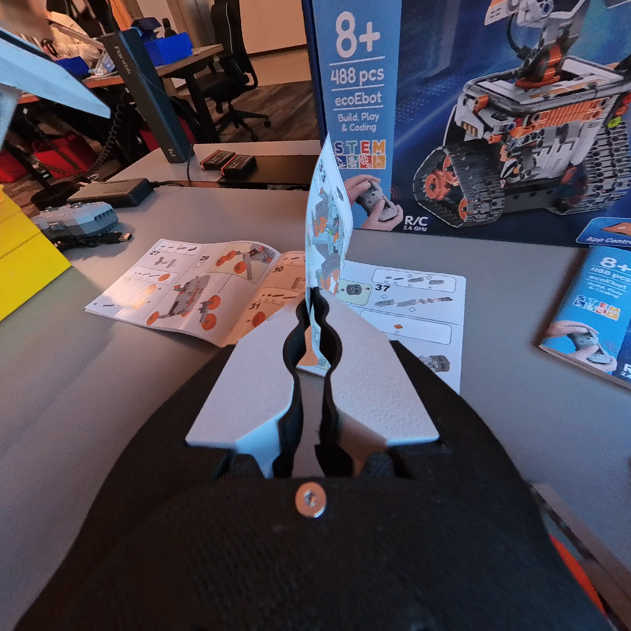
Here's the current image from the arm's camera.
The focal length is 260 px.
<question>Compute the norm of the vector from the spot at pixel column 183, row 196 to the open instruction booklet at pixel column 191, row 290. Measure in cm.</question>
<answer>~25.1 cm</answer>
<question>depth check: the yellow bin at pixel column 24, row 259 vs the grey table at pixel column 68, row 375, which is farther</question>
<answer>the yellow bin</answer>
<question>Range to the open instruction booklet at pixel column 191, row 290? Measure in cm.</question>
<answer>~27.0 cm</answer>
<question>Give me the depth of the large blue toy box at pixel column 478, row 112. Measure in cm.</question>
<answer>~18.6 cm</answer>
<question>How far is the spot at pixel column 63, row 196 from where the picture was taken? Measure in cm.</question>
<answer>~234.0 cm</answer>
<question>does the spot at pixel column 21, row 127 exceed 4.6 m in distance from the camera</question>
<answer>no</answer>
